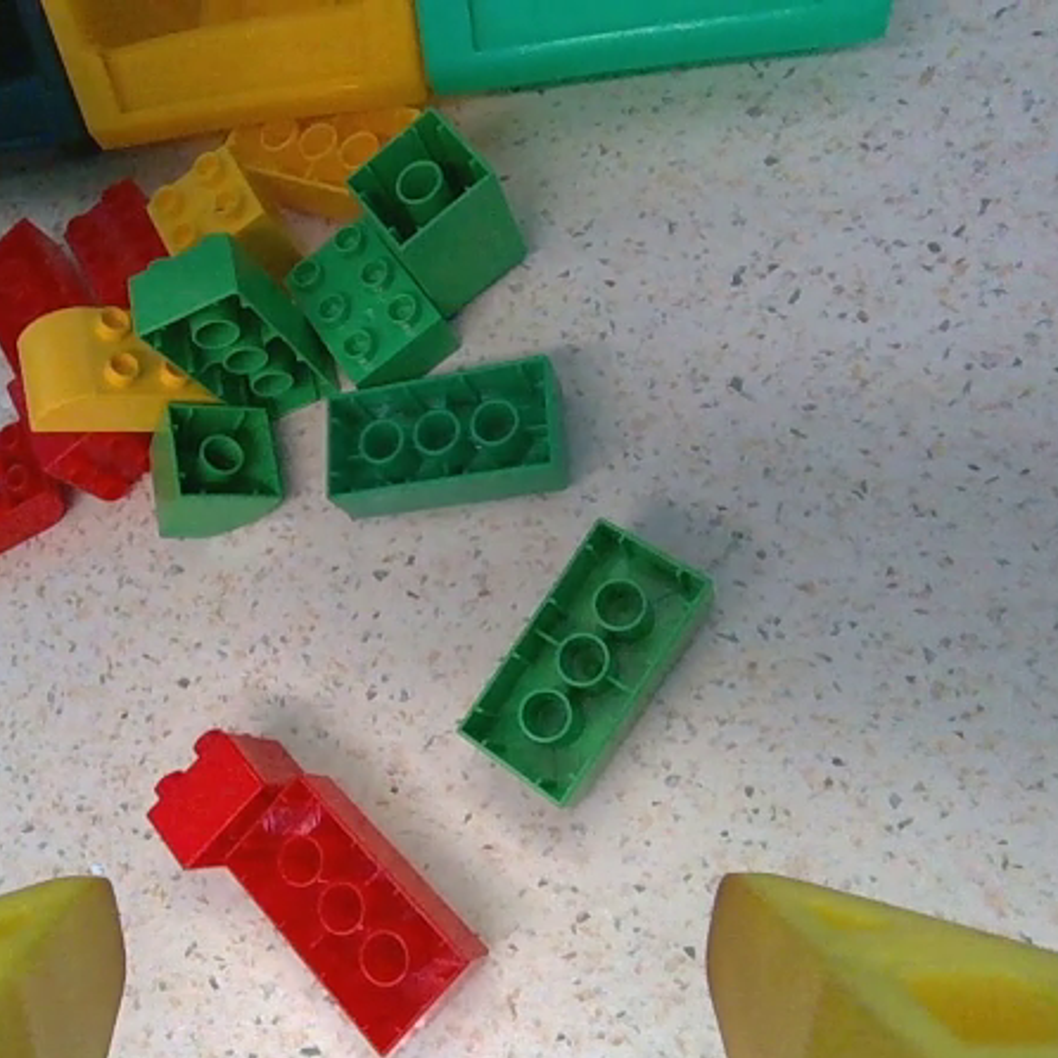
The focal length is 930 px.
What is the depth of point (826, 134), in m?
0.255
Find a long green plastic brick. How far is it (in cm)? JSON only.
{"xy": [625, 606], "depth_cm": 23.4}
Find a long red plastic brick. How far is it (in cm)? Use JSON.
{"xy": [383, 942], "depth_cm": 22.5}
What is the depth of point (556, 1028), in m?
0.225
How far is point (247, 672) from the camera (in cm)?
28.0
